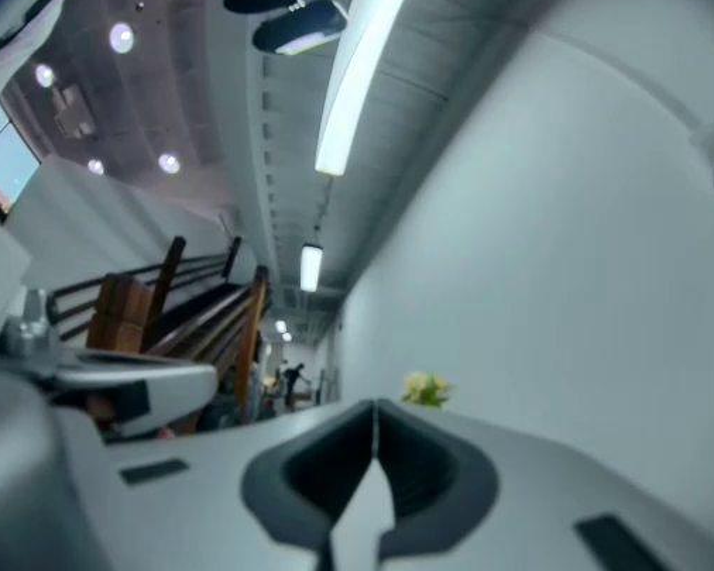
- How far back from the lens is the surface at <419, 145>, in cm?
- Roughly 136.4 centimetres.
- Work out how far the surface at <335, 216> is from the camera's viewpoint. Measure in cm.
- Roughly 223.1 centimetres.
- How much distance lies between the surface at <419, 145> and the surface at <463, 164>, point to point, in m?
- Roughly 0.715 metres.
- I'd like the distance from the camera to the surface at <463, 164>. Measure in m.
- Roughly 0.827 metres.
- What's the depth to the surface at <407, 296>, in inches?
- Roughly 48.2 inches.
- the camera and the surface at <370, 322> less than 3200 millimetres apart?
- Yes.
